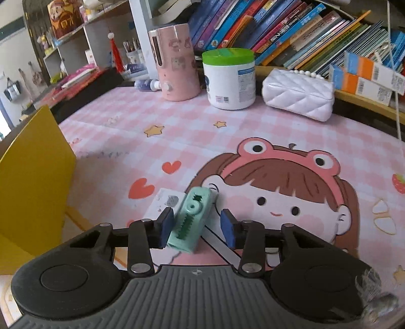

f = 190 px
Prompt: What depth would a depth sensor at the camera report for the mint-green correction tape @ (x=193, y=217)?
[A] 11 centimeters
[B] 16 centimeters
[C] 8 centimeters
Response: B

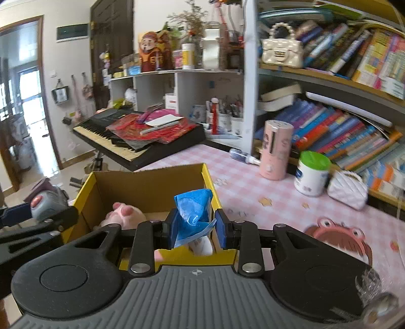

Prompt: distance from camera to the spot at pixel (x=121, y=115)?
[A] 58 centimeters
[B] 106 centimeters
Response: B

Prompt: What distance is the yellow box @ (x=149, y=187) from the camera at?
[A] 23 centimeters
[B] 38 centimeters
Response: B

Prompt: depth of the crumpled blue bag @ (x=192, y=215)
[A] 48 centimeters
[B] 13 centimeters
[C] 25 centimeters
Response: B

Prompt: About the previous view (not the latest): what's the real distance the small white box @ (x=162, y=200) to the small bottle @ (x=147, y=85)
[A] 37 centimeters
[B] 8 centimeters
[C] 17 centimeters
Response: A

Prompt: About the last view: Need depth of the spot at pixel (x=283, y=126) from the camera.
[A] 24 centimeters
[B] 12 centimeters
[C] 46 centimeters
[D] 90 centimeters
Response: C

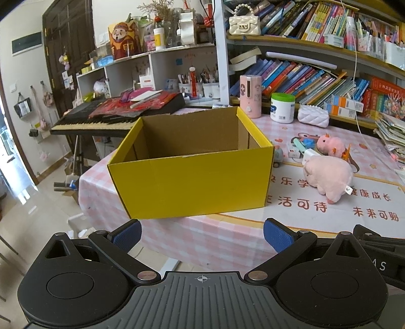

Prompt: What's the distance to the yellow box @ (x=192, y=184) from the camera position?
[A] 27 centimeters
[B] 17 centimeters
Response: A

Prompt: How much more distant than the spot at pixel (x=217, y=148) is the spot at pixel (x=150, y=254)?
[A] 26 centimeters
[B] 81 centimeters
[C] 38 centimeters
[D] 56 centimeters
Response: D

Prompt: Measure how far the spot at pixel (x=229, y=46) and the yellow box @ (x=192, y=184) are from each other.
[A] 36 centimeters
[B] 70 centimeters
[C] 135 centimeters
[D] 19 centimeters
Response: B

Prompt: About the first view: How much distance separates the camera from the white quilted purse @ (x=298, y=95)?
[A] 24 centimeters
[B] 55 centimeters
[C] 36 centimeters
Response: A

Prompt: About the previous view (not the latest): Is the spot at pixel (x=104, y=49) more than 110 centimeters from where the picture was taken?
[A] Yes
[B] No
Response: A

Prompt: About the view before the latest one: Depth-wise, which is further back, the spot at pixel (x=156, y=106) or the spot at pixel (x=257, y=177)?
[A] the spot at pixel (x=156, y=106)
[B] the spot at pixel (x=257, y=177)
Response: A

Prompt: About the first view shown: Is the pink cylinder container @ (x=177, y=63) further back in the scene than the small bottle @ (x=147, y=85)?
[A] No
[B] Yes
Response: A

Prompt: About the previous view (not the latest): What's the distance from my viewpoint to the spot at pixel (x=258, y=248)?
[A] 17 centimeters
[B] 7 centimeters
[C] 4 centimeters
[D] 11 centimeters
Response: B

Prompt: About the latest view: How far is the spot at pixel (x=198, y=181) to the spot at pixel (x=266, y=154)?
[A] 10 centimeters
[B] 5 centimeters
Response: A

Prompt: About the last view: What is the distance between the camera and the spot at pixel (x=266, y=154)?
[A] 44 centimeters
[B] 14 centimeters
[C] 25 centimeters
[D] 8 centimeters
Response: C

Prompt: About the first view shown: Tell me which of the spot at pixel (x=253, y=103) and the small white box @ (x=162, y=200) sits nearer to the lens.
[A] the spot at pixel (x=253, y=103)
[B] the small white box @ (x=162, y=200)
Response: B

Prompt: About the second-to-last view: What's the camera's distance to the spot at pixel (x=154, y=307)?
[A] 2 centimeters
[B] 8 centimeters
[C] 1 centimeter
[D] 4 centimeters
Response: D

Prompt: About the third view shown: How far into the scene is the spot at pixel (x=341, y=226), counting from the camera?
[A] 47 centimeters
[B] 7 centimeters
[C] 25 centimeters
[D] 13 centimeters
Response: C

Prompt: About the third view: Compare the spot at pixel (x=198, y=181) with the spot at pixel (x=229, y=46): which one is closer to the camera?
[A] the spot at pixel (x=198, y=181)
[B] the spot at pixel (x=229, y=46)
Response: A

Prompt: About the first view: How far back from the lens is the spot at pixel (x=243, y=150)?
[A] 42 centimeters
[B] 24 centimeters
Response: B

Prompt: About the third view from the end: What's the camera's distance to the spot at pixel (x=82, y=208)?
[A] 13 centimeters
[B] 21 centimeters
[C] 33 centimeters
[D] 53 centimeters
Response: B

